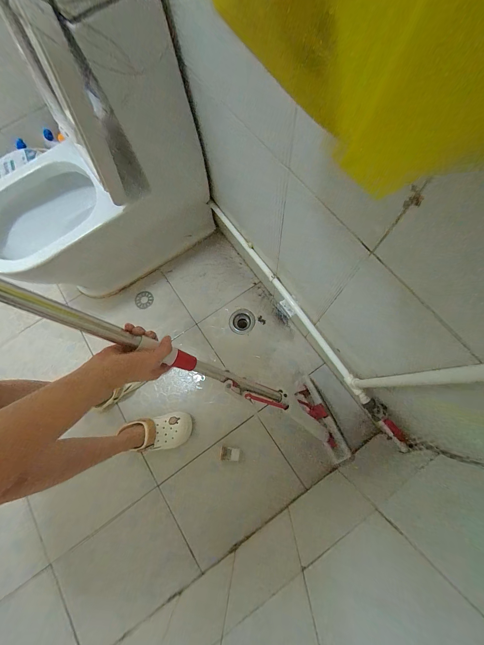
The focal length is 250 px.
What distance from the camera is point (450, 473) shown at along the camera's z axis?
66.4 centimetres

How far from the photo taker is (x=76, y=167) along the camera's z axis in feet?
2.52

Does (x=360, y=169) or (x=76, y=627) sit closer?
(x=360, y=169)

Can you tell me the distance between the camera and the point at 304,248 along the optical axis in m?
0.55

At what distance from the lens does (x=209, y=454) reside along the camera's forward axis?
865 mm

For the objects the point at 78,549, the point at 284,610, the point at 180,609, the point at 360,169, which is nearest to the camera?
the point at 360,169

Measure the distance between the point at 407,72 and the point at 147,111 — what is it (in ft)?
2.44

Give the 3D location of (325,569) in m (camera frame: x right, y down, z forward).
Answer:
(0.160, 0.474, 0.480)

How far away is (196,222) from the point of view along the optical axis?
0.98 meters

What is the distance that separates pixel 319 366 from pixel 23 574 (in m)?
1.20

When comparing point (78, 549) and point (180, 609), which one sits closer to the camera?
point (180, 609)

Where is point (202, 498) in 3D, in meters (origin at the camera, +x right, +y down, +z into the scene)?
(-0.130, 0.579, 0.820)

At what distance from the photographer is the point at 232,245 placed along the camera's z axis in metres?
1.05

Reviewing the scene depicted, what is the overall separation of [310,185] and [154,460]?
3.065 feet

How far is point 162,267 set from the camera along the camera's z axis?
3.463 feet

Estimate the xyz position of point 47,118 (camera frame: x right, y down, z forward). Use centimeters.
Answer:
(-76.3, -79.7, 97.7)

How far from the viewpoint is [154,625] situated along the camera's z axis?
0.73m

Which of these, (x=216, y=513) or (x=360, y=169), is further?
(x=216, y=513)

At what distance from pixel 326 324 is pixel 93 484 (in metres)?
0.94

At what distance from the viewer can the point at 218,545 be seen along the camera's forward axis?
77.6 cm

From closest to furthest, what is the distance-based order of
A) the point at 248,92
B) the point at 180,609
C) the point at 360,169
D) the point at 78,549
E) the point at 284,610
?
the point at 360,169
the point at 248,92
the point at 284,610
the point at 180,609
the point at 78,549

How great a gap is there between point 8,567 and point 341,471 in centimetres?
113.3

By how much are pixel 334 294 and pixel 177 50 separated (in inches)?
23.25
